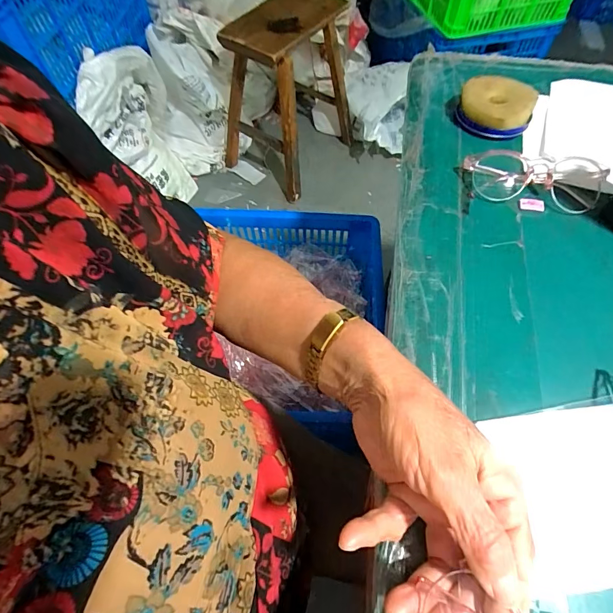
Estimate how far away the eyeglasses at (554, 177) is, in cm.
34.6
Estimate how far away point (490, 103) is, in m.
0.370
